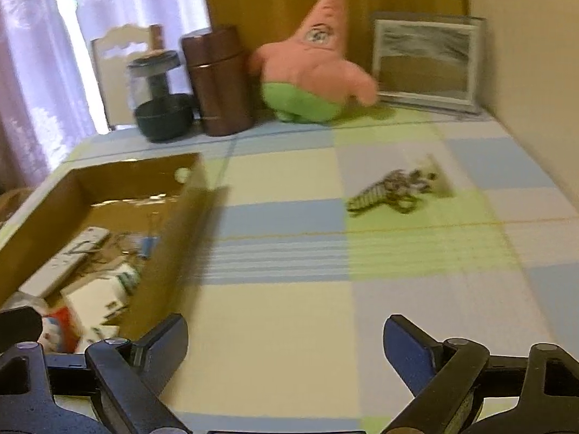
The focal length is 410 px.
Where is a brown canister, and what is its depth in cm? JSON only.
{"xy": [213, 51], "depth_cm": 64.1}
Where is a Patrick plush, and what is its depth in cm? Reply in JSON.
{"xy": [309, 83], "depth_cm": 62.7}
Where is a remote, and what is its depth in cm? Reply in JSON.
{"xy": [63, 264], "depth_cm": 43.1}
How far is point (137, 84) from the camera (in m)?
0.70
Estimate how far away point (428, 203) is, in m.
0.45
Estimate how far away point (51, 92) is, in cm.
159.3
